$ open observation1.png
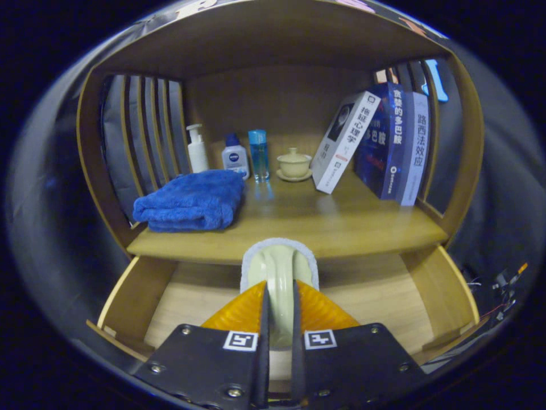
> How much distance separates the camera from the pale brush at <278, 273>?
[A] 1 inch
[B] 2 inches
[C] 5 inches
C
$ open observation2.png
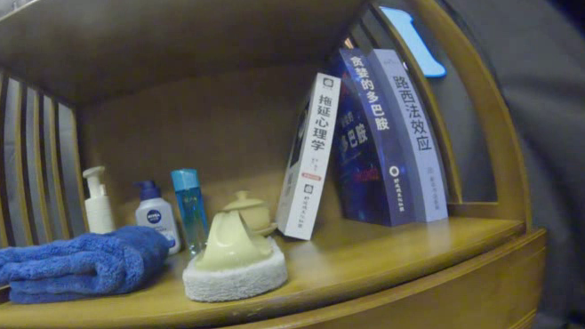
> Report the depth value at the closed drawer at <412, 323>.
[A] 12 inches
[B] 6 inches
B
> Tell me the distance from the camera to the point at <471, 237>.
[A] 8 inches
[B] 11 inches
A
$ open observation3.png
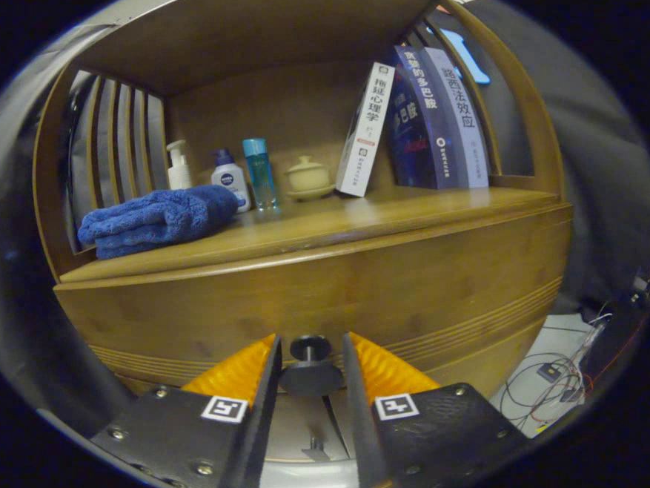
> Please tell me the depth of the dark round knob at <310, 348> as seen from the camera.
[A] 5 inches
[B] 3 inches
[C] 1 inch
A
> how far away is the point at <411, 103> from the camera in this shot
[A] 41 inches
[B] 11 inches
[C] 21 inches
B
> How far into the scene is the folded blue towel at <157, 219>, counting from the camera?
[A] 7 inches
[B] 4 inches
A
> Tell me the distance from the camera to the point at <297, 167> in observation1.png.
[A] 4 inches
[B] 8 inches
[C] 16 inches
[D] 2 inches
C
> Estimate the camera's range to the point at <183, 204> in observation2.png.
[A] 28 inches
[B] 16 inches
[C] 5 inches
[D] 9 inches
B
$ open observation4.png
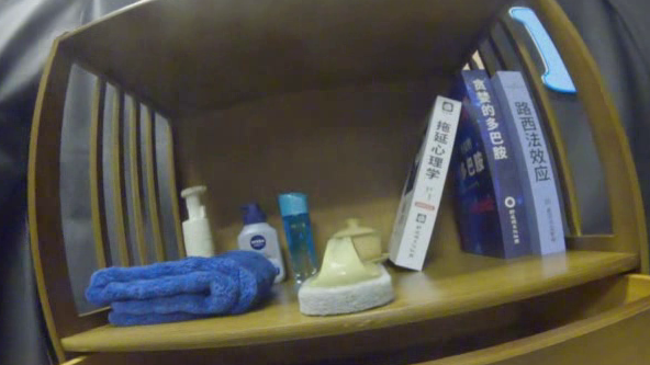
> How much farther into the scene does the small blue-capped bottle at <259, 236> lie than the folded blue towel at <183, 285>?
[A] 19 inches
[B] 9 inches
B
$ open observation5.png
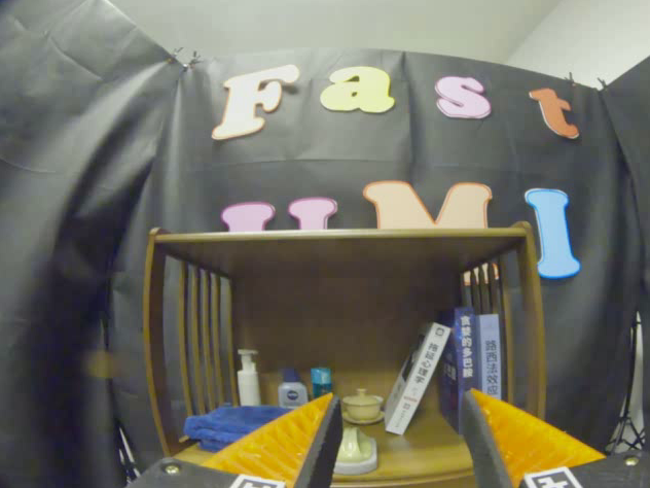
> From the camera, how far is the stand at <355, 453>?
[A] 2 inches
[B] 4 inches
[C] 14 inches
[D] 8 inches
C
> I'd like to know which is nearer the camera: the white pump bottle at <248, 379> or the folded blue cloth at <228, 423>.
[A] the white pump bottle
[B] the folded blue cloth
B
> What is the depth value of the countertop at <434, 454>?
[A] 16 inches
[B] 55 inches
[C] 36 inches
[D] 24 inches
A
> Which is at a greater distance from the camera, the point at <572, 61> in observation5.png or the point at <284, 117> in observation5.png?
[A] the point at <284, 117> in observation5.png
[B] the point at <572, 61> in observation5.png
B
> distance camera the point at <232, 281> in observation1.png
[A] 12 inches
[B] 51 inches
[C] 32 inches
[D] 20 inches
A
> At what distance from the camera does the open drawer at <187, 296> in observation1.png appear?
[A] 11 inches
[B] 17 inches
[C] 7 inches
A
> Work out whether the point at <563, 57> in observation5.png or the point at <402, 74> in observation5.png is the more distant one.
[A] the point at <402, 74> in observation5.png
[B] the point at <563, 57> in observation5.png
B
